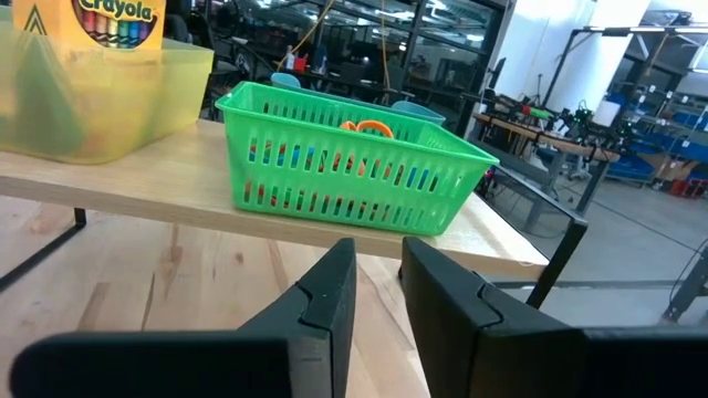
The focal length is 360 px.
Please report the distance between the lens and the wooden board located at <166, 184>.
A) 5.6 inches B) 8.5 inches C) 3.8 inches D) 12.7 inches
B
how much to nudge the hand left or right for the thin black bar located at <33, 261>
A) 12.0 inches left B) 12.0 inches right
A
Starting from the current fingertip position, how should the arm move in the gripper frame to reach the green basket located at <318, 171>?
A) 1.1 inches left, 0.0 inches up, 3.5 inches forward B) 1.1 inches right, 0.0 inches up, 3.5 inches forward
A
How much reach is still needed along the approach axis to get level with the thin black bar located at <33, 261>?
A) 5.3 inches B) 10.7 inches C) 7.6 inches
C
Determine the left-right offset of the wooden board located at <166, 184> from the fingertips.
A) 4.8 inches left B) 4.8 inches right
A
